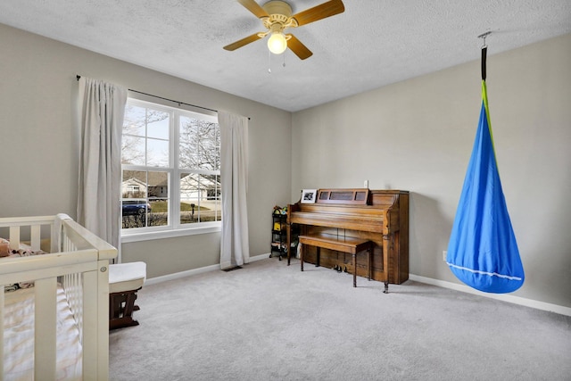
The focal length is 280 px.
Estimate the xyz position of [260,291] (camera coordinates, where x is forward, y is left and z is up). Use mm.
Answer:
(3064, 283, -1122)

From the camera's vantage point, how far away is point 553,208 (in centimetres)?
258

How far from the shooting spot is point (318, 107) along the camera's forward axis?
15.1ft

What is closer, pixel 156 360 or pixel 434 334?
pixel 156 360

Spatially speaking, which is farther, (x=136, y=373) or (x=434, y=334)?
(x=434, y=334)

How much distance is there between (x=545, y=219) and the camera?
2623 mm

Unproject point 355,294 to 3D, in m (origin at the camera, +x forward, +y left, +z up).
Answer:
(3.01, -0.77, -1.13)

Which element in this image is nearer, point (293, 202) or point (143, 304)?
point (143, 304)

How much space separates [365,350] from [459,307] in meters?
1.31

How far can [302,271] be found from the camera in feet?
12.5

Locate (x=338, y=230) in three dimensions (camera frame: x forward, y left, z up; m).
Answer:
(3.89, -0.75, -0.57)

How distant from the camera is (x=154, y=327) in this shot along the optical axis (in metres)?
2.25

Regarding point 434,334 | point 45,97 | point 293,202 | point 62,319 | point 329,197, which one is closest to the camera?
point 62,319

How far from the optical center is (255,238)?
4.46 meters

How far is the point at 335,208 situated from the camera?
3.71 metres

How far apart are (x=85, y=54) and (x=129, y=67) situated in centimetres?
42

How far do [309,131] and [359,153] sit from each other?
3.55 ft

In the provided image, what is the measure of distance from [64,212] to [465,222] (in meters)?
3.81

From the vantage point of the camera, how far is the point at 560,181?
100 inches

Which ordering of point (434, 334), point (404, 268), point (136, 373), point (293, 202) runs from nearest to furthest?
point (136, 373) < point (434, 334) < point (404, 268) < point (293, 202)

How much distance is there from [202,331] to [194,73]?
2.89 meters

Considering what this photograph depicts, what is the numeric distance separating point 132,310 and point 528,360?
2.94 metres

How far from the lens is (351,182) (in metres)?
4.16
